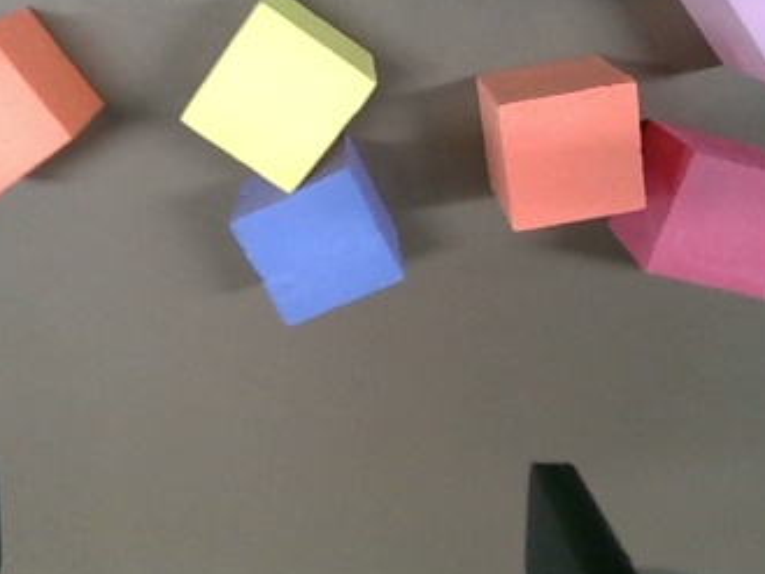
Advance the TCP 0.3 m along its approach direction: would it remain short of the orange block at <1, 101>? no
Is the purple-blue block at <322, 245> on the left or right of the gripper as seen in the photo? right
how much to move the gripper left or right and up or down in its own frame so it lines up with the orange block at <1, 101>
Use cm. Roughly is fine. 13 cm to the left, 7 cm up
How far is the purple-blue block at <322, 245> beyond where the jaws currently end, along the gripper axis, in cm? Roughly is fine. approximately 24 cm
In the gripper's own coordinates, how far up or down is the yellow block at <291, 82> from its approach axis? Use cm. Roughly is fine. 8 cm up
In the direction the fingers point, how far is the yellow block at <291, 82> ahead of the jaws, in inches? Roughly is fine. approximately 9 in
